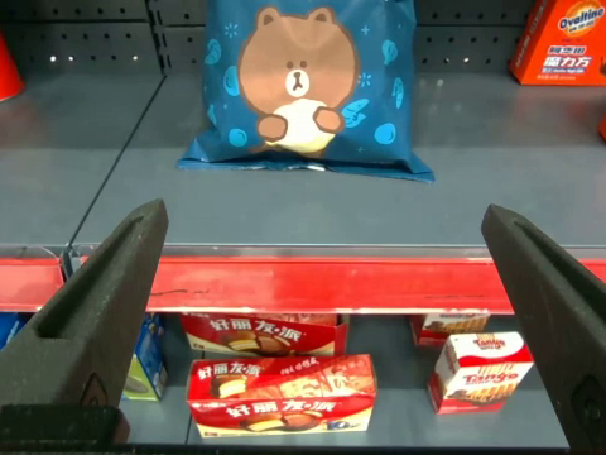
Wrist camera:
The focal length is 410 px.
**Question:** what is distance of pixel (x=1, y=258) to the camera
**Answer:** 0.280 meters

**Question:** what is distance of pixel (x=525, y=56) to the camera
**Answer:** 0.420 meters

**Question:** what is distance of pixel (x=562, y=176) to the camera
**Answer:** 0.323 meters

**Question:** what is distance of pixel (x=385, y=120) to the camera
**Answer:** 0.281 meters

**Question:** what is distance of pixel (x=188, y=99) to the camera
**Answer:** 0.417 meters

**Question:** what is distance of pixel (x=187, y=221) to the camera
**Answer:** 0.284 meters

